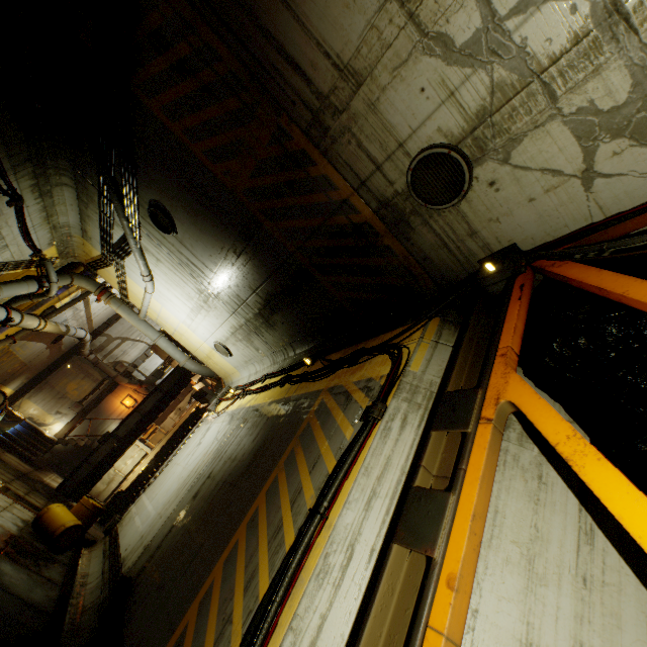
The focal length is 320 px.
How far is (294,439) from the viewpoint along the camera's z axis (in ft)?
17.9

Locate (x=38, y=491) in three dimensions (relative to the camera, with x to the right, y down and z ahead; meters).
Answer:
(-11.32, 6.69, 12.87)

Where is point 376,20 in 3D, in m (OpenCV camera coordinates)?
(0.57, -3.23, 3.45)

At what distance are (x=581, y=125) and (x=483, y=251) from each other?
66.9 inches

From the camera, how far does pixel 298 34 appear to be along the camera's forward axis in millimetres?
3895

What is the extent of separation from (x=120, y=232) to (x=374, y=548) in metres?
10.6

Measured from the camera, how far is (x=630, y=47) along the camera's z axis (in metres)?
2.75

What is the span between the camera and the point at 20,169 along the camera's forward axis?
310 inches

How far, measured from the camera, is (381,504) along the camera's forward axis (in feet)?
10.9

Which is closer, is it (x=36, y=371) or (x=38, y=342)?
(x=38, y=342)

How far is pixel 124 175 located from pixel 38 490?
44.2 feet

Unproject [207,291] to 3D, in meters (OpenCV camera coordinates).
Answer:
(-3.46, -0.95, 9.66)

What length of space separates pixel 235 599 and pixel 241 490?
6.64 ft

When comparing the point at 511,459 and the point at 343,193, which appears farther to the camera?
the point at 343,193

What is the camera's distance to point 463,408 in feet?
10.1

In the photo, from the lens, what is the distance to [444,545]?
2.30m

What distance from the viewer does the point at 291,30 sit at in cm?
390

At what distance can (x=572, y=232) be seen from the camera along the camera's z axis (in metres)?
3.90

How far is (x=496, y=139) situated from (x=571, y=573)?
14.2ft

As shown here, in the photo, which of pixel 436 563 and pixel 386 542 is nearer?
pixel 436 563

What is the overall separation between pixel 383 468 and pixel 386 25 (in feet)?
15.6

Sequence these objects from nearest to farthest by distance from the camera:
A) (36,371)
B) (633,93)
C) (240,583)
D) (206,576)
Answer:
(633,93), (240,583), (206,576), (36,371)

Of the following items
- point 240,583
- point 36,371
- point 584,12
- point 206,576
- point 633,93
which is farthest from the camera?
point 36,371
